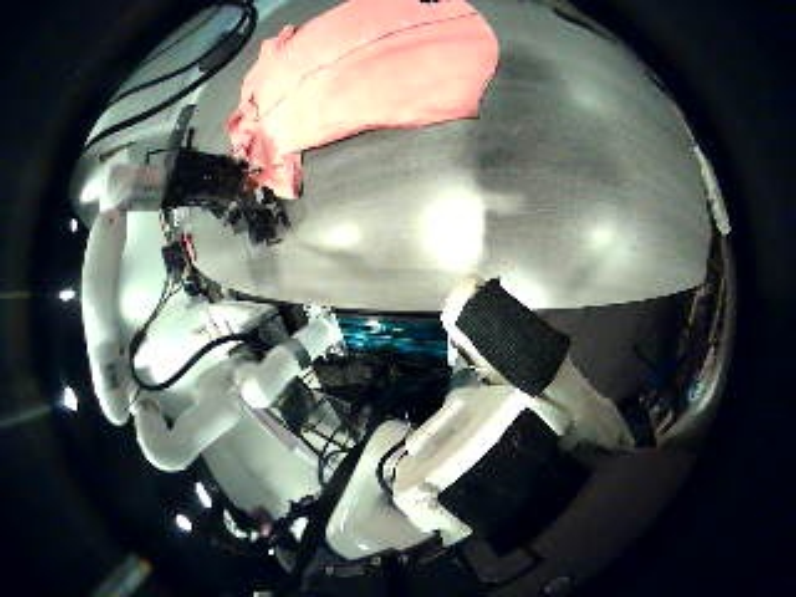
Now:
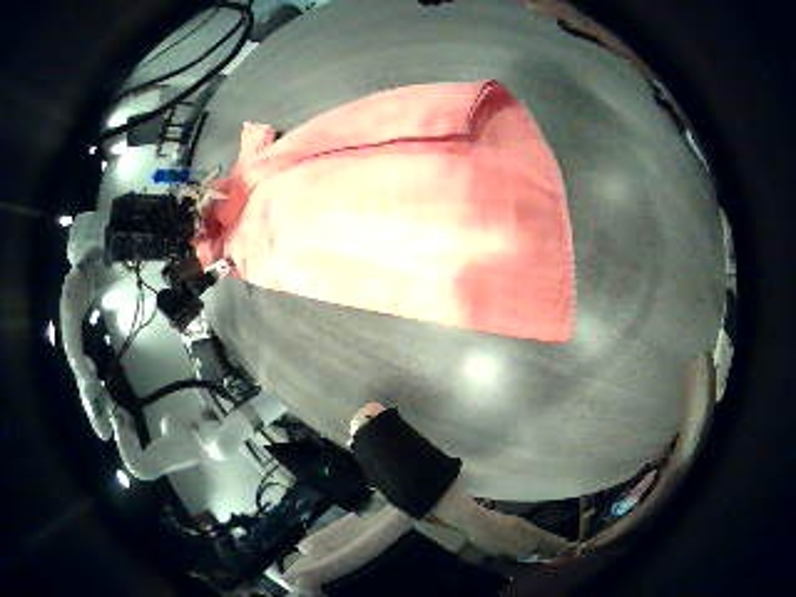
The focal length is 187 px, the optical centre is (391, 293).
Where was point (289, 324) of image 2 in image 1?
[323, 177]
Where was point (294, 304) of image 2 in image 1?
[326, 154]
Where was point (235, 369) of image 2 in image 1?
hidden
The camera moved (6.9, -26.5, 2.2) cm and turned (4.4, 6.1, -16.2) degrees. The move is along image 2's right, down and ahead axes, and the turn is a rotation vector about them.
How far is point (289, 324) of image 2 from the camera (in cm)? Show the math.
Same point in image 1: (323, 177)
Lens distortion: too large to triangulate
Estimated depth ≈ 27.3 cm
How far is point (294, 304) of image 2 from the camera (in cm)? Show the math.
Same point in image 1: (326, 154)
Lens distortion: too large to triangulate
Estimated depth ≈ 25.6 cm
